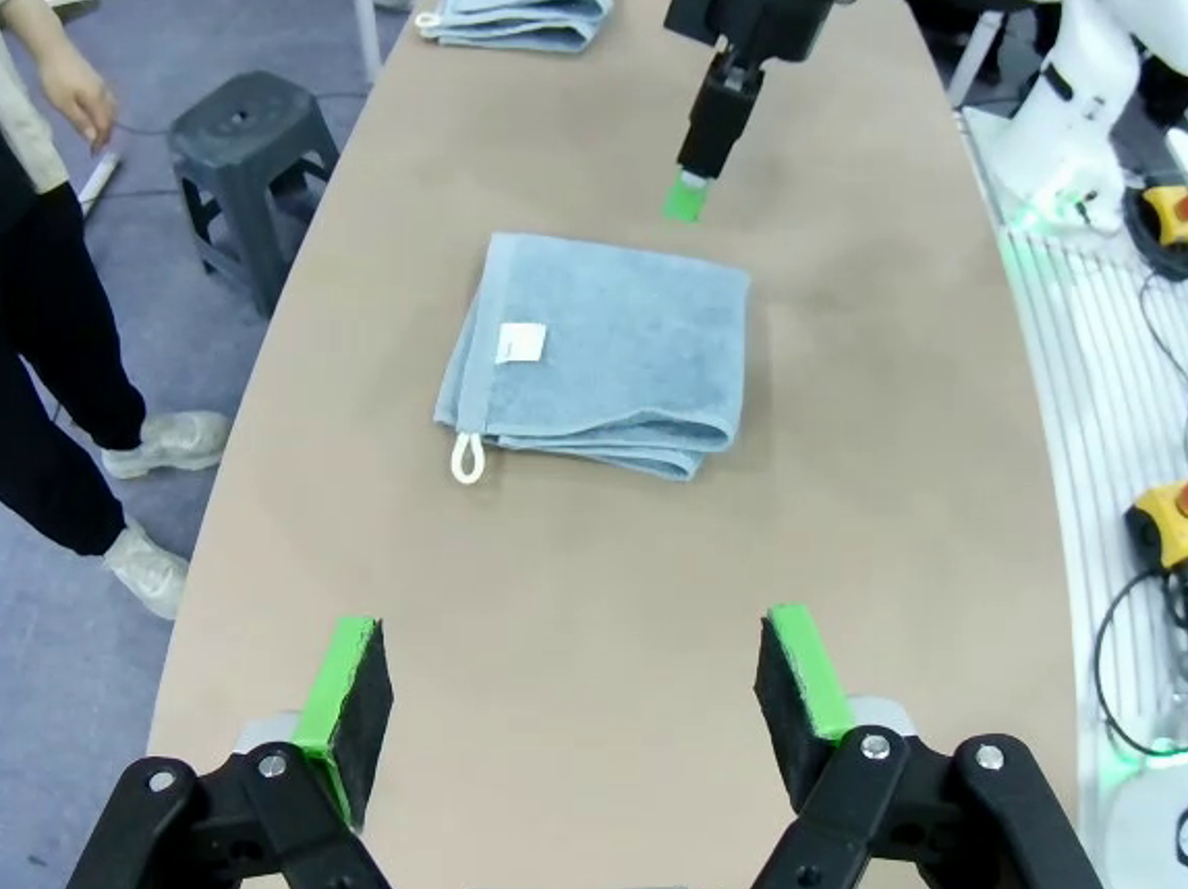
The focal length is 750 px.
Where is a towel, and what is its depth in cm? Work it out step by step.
Position in the image: (596, 351)
Opposite edges: (453, 356), (743, 369)
Size in pixels = √((743 − 453)² + (369 − 356)²) = 290 px
True size ≈ 19.7 cm
Depth = focal length × true size ÷ size in pixels = 750 × 19.7 ÷ 290 = 50.9 cm
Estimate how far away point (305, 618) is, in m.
0.425
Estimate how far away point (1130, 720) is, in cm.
52.3
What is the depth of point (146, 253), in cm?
168.6
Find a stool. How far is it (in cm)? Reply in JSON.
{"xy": [245, 144], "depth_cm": 124.4}
